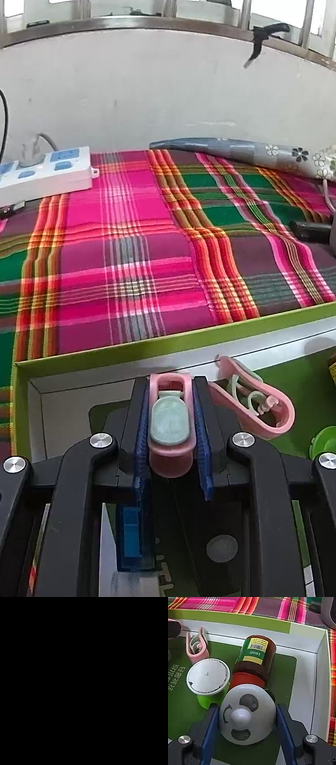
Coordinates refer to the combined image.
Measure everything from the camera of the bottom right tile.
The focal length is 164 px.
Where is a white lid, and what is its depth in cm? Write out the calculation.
Pixel: (208, 678)
Edges: (188, 687), (228, 667)
Apparent size = √((228 − 188)² + (687 − 667)²) = 45 px
Real size ≈ 3.4 cm
Depth = focal length × real size / apparent size = 164 × 3.4 / 45 = 12.4 cm
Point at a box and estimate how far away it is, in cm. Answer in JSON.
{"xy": [323, 659], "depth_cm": 13.8}
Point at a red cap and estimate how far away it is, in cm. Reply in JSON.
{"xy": [248, 679], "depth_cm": 12.1}
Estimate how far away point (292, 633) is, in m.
0.159
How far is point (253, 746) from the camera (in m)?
0.115
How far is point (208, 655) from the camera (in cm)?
16.6
